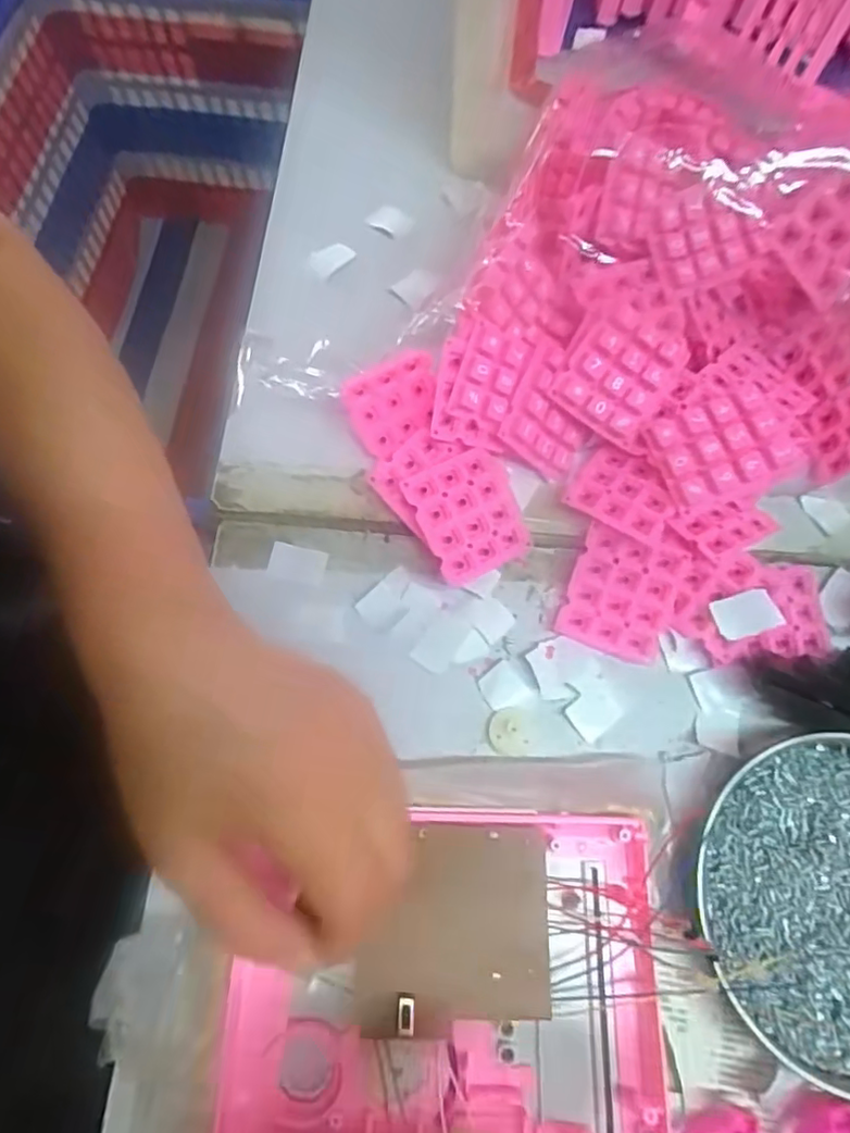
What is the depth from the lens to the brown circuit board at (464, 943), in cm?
25.7
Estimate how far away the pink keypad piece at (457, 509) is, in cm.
33.2
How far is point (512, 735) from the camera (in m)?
0.315
